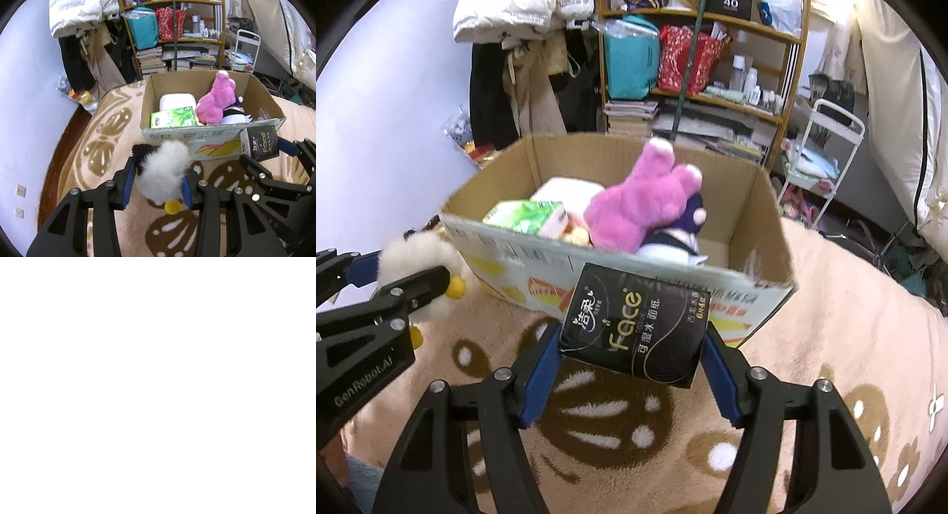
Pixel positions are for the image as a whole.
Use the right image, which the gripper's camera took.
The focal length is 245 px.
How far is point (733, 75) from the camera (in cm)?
63.0
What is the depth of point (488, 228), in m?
0.13
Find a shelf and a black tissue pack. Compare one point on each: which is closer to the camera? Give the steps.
Shelf: pixel (737, 105), depth ~ 64.4 cm
Black tissue pack: pixel (636, 326), depth ~ 10.4 cm
Comparison: 10.4 < 64.4
Closer: black tissue pack
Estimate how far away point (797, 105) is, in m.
0.56
